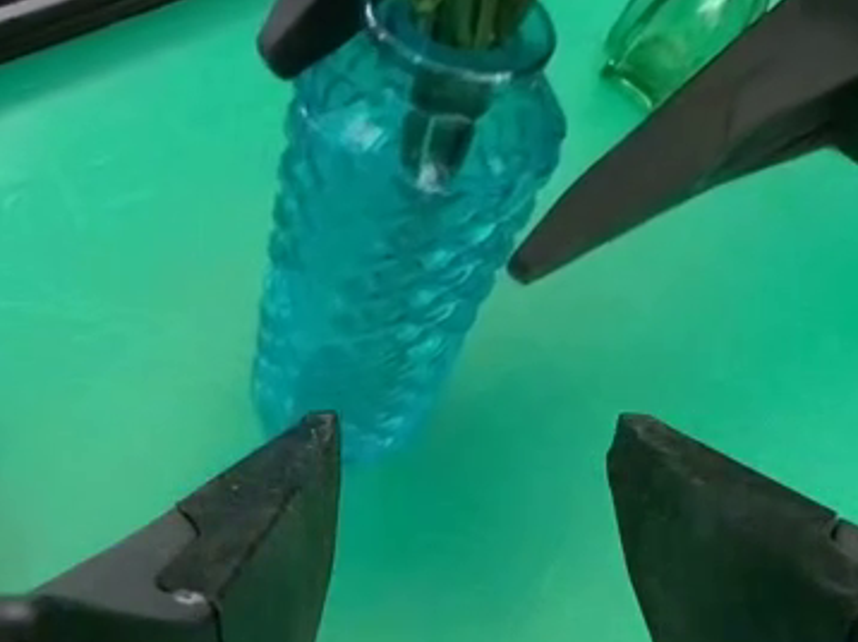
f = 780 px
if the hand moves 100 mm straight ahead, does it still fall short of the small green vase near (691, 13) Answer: yes
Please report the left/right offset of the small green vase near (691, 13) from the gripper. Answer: right: 0.120 m
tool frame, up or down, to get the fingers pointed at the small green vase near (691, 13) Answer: up
